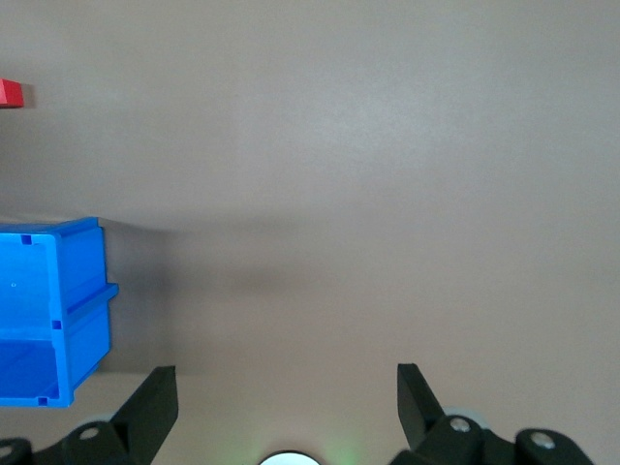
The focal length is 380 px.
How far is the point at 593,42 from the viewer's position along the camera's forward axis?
0.570 m

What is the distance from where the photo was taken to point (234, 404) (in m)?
0.686

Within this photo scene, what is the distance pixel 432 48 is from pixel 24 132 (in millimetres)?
657

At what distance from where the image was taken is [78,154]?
60.1 centimetres

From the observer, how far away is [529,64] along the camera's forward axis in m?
0.576

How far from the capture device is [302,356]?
0.667 m

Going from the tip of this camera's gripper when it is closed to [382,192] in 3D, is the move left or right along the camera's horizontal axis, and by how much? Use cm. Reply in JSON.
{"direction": "right", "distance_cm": 12.5}

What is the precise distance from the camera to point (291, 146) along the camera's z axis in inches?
23.64

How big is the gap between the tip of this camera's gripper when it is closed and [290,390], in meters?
0.564

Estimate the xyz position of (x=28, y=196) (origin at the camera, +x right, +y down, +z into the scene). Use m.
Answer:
(-0.468, -0.063, 0.613)

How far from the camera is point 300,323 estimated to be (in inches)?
25.80

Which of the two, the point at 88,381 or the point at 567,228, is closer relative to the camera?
the point at 567,228

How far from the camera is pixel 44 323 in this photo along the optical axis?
643mm

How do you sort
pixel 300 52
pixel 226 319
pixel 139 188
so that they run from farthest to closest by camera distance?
pixel 226 319, pixel 139 188, pixel 300 52

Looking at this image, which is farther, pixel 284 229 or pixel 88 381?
pixel 88 381

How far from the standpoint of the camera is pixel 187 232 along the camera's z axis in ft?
2.052

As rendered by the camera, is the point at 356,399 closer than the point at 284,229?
No

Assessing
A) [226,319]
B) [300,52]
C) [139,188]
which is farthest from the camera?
[226,319]

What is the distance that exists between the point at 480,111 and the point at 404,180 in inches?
6.24

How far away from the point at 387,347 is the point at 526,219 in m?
0.320

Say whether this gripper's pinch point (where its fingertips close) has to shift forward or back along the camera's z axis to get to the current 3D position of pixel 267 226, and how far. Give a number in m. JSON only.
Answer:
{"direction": "forward", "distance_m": 0.460}

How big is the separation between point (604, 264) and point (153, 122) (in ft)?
2.589

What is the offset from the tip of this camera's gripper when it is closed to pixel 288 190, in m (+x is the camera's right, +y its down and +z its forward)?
(-0.028, -0.131, 0.449)

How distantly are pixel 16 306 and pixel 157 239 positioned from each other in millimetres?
274

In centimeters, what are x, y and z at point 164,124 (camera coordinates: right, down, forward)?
(-23.5, -17.4, 59.3)

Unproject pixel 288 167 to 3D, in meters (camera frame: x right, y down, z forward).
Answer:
(-0.039, -0.108, 0.606)

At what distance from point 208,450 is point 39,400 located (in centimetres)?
31.9
